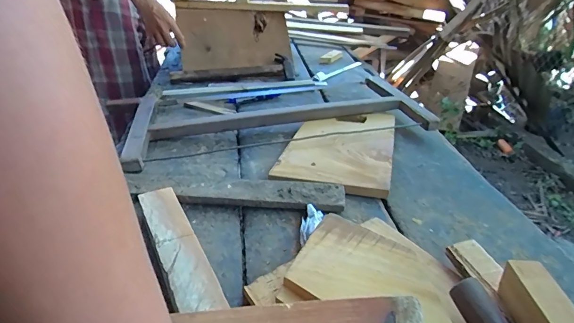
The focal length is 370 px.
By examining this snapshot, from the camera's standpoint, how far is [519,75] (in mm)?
2222

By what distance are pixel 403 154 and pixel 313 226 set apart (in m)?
0.309

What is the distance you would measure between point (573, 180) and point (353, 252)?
76.83 inches

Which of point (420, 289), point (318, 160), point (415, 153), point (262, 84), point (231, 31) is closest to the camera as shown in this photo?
point (420, 289)

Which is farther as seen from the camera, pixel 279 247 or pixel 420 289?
pixel 279 247

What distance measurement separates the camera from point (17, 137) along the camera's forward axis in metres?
0.102

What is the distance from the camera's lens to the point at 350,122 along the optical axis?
78.8cm

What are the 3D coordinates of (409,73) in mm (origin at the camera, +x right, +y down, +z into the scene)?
(726, -520, 2171)

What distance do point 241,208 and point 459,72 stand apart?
7.434 ft

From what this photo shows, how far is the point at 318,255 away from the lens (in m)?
0.412

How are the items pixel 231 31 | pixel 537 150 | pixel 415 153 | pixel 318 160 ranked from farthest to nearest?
1. pixel 537 150
2. pixel 231 31
3. pixel 415 153
4. pixel 318 160

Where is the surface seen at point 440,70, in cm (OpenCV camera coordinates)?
(106.0, -63.3, 252.5)

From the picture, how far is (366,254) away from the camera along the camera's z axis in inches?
16.30

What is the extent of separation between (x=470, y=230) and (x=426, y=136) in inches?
12.15

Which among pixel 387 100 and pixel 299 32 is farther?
pixel 299 32

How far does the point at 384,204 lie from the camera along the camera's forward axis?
1.862ft

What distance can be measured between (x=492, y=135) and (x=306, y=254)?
2.268 meters

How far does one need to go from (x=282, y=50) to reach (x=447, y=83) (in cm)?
176.0

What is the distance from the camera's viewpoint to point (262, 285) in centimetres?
41.2

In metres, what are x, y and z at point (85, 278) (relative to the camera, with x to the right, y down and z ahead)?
(-0.063, 0.037, 0.121)

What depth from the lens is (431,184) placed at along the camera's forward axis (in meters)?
0.618

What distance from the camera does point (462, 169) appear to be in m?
0.657

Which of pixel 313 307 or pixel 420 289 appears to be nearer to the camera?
pixel 313 307
